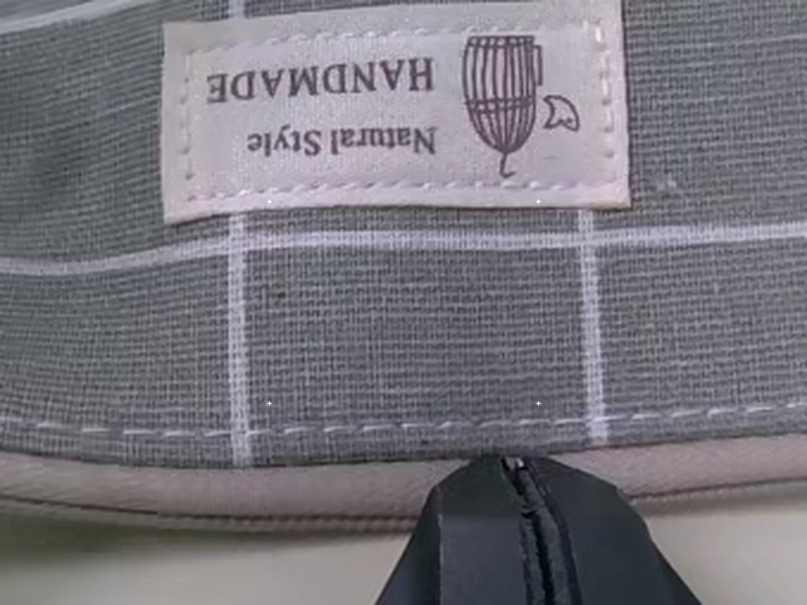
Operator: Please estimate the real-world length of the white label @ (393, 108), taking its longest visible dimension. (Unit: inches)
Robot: Roughly 2.0 inches
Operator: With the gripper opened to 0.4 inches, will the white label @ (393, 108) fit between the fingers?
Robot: Nope
